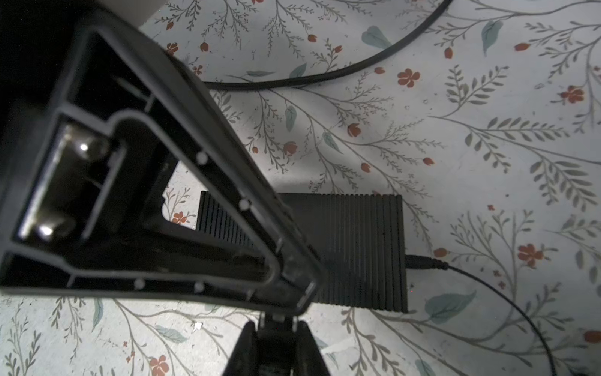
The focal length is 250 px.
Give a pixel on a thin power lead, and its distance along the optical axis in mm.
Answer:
[425,262], 163 mm

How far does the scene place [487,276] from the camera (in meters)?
0.173

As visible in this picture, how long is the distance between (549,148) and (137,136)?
24.7 centimetres

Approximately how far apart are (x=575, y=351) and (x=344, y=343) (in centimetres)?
12.8

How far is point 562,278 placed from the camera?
0.169 metres

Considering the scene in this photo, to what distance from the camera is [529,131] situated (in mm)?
195

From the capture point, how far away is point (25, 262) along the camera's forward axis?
5.3cm

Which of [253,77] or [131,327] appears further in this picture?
[253,77]

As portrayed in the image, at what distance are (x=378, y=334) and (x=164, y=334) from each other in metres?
0.156

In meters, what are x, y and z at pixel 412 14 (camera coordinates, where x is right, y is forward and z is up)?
(0.096, 0.233, 0.142)

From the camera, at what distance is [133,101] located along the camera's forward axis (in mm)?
52

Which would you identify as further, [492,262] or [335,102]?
[335,102]

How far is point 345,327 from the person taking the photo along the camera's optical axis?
173 mm

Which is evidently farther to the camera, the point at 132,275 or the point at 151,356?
the point at 151,356

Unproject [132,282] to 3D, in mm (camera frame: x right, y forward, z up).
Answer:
(-45, 62, -23)

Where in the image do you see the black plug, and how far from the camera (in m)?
[275,360], 0.082 m

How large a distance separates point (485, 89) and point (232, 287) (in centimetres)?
23.0

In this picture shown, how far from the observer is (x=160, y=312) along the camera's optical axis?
18.8 cm

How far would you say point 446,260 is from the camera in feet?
0.585
